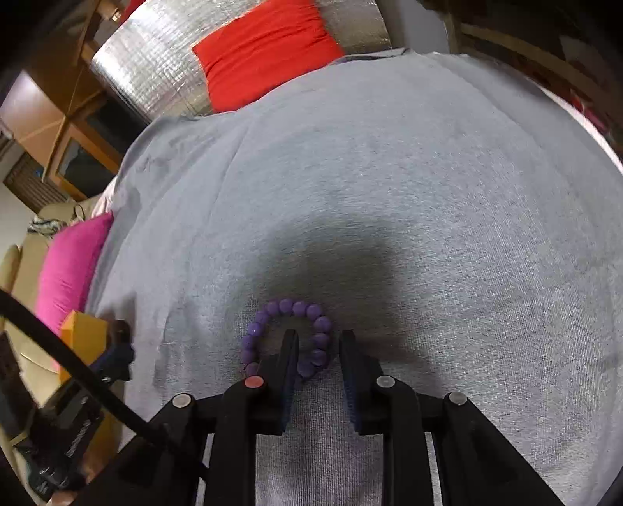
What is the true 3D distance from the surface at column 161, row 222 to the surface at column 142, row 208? I get 0.165 m.
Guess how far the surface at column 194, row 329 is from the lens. Close to 0.172 m.
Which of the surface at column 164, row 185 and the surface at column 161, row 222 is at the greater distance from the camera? Looks like the surface at column 164, row 185.
